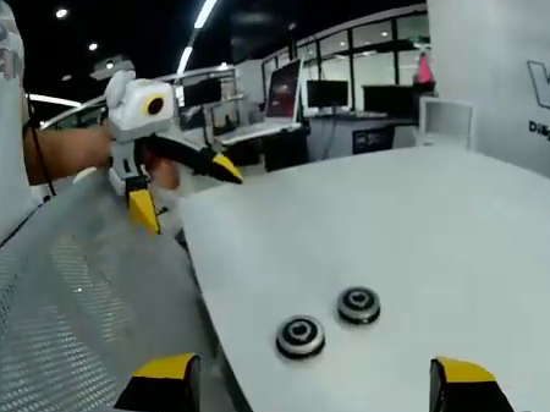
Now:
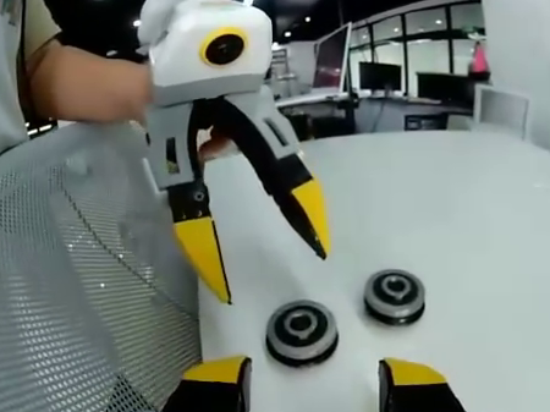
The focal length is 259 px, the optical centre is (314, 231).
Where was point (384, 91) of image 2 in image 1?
[331, 107]
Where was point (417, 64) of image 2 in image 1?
[363, 76]
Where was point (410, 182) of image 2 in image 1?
[361, 209]
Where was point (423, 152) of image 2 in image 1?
[371, 176]
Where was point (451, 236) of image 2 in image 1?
[397, 254]
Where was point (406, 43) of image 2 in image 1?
[352, 56]
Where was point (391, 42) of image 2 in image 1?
[338, 56]
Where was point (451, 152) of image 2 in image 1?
[397, 173]
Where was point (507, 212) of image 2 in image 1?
[445, 227]
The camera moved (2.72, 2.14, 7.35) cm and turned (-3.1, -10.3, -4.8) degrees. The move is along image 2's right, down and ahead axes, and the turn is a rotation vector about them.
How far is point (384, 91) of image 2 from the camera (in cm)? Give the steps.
Match in image 1: (331, 107)
Lens distortion: too large to triangulate
Estimated depth ≈ 221.8 cm
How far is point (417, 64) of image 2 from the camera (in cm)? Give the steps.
Match in image 1: (363, 76)
Lens distortion: too large to triangulate
Estimated depth ≈ 276.6 cm
